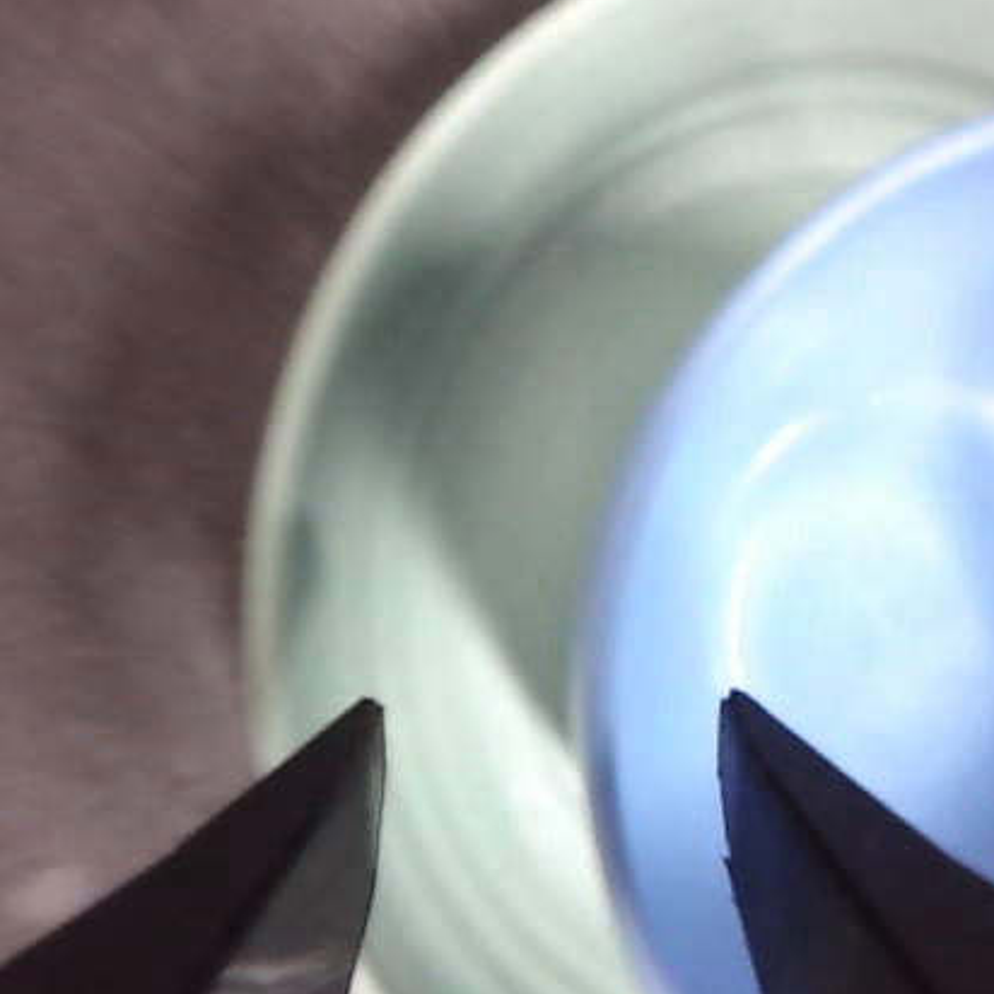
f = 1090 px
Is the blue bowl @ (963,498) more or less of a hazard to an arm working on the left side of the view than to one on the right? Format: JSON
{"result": "less"}
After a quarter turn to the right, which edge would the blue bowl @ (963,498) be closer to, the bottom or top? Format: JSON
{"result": "bottom"}
